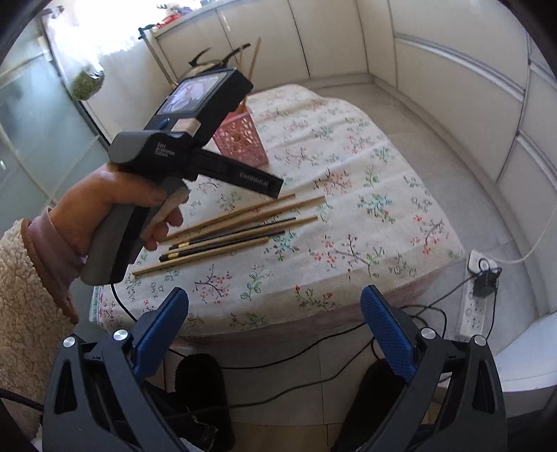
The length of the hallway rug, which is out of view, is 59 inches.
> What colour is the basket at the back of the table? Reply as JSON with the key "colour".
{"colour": "red"}
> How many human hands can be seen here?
Just one hand.
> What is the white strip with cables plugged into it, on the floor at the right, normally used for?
It is normally used to supply electricity to several plugged-in devices at once.
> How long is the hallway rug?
The hallway rug is 59 inches long.
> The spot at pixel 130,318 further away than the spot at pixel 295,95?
No.
